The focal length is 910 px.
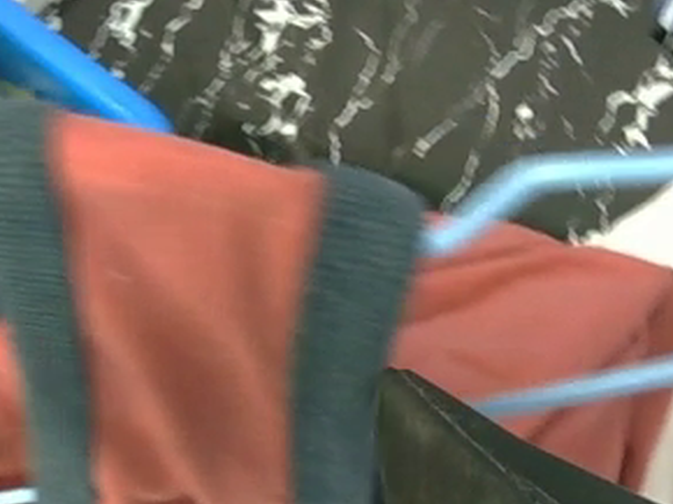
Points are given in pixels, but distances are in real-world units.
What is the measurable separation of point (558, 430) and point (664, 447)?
0.09 m

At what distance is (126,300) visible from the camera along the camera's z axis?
14.8cm

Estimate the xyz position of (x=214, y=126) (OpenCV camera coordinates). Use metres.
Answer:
(-0.075, -0.076, 0.551)

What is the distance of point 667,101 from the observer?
50.4 cm

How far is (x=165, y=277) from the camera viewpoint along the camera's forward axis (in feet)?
0.48

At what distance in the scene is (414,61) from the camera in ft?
1.77

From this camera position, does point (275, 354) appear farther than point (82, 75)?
No

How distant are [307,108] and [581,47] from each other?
0.15 metres

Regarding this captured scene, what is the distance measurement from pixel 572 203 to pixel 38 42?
284 mm

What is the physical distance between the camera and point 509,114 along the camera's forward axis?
0.52 m

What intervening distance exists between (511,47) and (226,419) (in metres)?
0.41

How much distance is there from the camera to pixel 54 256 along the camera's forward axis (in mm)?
142

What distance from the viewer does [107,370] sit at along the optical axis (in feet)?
0.51

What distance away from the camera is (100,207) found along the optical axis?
13.8 centimetres

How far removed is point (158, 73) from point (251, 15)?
0.07 metres

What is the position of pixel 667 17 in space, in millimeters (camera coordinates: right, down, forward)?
(169, -122, 508)

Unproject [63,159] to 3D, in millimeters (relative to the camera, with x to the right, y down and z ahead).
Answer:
(-42, -14, 136)

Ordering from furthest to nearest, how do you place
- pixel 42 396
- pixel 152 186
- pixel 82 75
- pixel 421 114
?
pixel 421 114 → pixel 82 75 → pixel 42 396 → pixel 152 186

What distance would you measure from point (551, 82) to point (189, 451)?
401mm

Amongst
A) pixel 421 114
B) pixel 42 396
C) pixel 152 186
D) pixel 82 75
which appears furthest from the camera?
pixel 421 114

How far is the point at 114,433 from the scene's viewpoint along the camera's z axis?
0.17 m

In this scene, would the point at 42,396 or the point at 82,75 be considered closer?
the point at 42,396

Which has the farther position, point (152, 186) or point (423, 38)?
point (423, 38)
